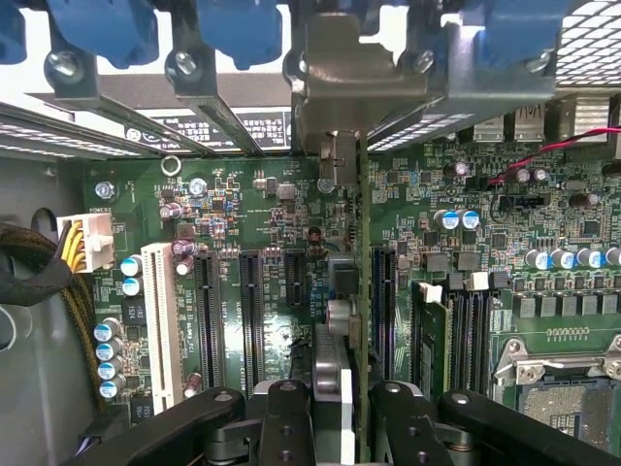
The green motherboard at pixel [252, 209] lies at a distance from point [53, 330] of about 9.9 cm.
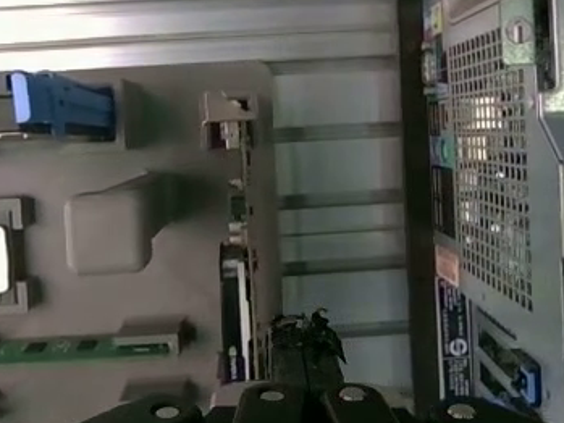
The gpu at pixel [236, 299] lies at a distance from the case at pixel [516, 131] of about 14.5 cm.
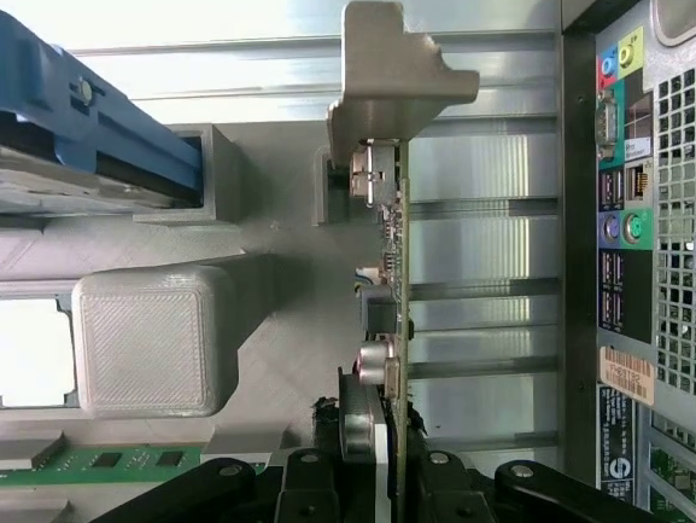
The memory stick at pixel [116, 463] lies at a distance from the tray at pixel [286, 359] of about 9.2 cm.
